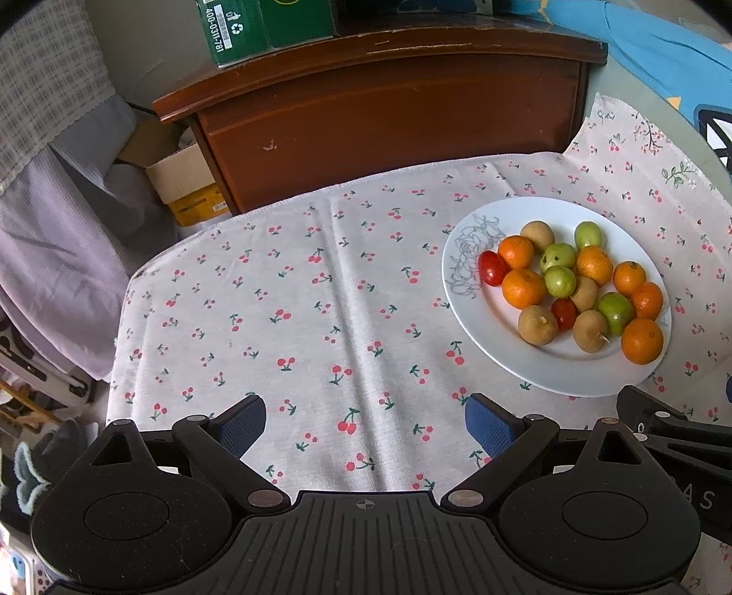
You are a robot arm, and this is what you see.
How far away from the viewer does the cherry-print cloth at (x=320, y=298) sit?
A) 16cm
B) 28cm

B) 28cm

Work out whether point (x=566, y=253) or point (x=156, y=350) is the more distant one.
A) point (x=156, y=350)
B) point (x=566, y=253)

A) point (x=156, y=350)

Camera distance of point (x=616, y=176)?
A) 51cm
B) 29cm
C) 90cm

B) 29cm

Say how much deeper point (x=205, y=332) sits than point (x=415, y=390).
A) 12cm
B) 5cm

B) 5cm

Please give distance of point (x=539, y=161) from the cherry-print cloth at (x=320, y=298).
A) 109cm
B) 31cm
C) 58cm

B) 31cm

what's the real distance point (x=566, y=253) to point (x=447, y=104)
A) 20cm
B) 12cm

A) 20cm

